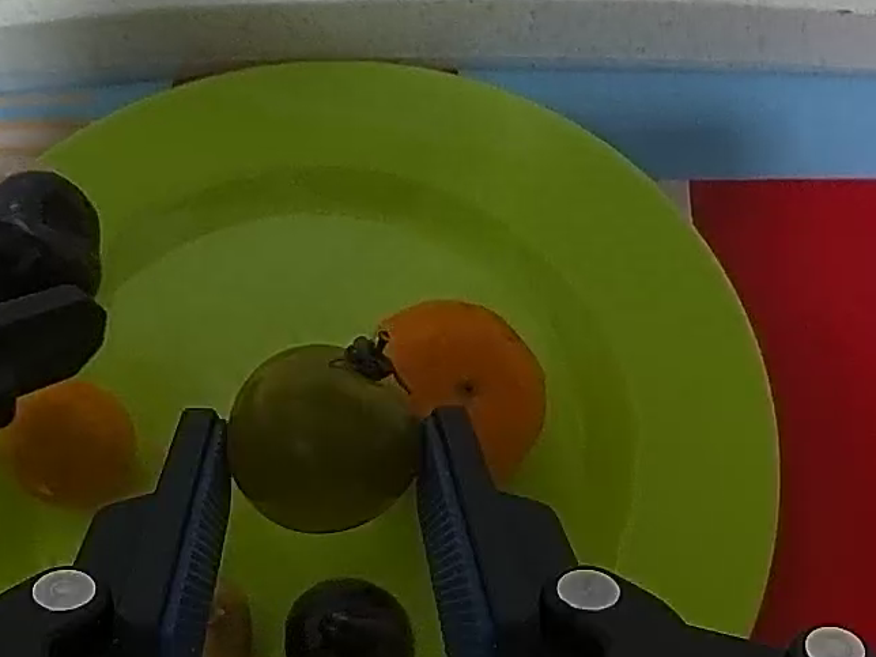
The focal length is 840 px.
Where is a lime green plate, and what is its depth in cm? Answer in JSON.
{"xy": [298, 200], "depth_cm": 22.9}
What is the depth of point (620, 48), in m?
0.23
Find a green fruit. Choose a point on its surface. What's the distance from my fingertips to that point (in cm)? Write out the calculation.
Where the fingertips would meet: pixel (330, 437), depth ≈ 12.9 cm
Green fruit: pixel (321, 427), depth ≈ 11.1 cm
Forward = object depth - fingertip depth = 11.1 - 12.9 = -1.8 cm
Right of the fingertips ≈ -0.1 cm
Down from the fingertips ≈ -0.6 cm
Total distance = sqrt(forward^2 + right^2 + down^2) = sqrt((-1.8)^2 + (-0.1)^2 + (-0.6)^2) = 1.9 cm
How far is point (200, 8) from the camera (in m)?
0.23
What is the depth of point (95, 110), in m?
0.25
